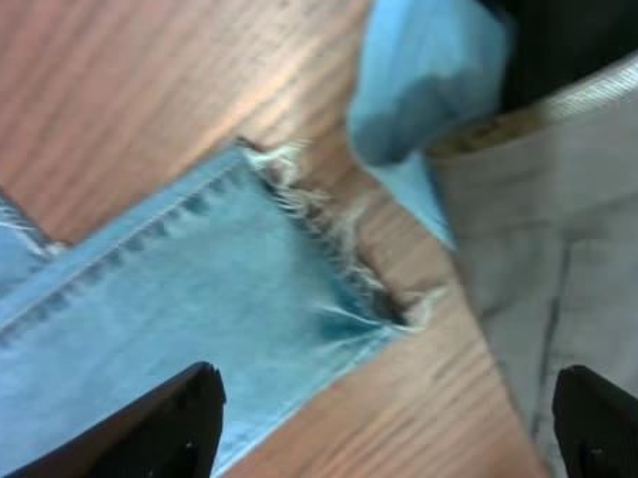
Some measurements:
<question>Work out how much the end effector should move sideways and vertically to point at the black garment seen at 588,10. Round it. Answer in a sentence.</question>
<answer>To face the black garment seen at 588,10 head-on, the hand should translate 3 in to the right and 3 in up.</answer>
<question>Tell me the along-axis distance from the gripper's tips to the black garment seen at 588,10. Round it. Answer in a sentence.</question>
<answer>The fingertips would draw level with the black garment seen at 588,10 after a forward move of 5 in.</answer>
